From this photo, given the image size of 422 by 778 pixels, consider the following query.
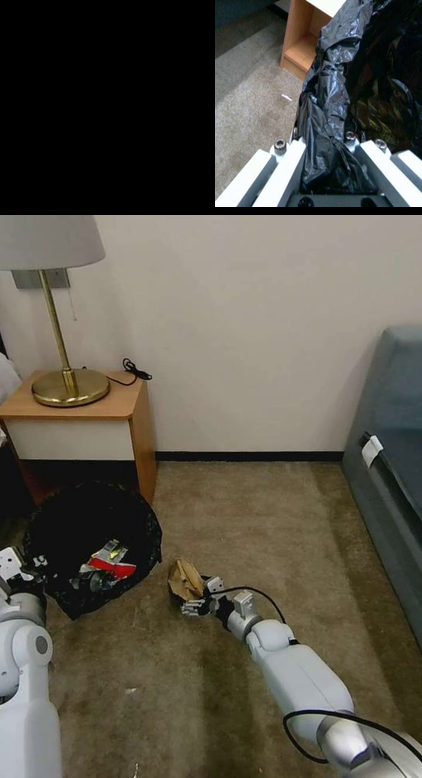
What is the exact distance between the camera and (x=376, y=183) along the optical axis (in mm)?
76

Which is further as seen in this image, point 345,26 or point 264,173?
point 345,26

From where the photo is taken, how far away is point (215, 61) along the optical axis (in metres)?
0.561

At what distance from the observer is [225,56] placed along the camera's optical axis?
59.9cm

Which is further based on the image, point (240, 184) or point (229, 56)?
point (229, 56)

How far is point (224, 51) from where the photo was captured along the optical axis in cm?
61.4

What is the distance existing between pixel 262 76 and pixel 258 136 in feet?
0.779

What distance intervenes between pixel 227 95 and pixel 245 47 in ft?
0.854

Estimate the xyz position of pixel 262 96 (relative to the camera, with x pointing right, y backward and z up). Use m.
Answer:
(-0.232, -0.564, 0.022)

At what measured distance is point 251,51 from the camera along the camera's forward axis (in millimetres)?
678

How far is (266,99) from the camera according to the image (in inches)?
22.17

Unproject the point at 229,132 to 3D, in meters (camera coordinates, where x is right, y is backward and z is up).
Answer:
(-0.293, -0.437, -0.072)

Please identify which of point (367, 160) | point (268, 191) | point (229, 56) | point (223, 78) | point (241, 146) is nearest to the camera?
point (268, 191)

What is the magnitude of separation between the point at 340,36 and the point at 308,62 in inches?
22.82

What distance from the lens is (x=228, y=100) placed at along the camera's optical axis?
0.494 metres

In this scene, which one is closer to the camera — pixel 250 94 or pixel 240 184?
pixel 240 184

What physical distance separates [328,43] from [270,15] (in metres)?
0.976

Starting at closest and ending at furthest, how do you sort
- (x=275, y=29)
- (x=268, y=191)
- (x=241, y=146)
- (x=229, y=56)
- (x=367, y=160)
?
(x=268, y=191) < (x=367, y=160) < (x=241, y=146) < (x=229, y=56) < (x=275, y=29)

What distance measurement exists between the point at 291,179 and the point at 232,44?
762mm

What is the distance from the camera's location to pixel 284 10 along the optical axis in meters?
0.967

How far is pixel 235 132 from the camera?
17.51 inches

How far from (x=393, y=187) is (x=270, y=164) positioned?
6.4 centimetres

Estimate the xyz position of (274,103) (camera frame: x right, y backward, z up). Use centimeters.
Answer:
(-18.5, -56.9, 0.2)
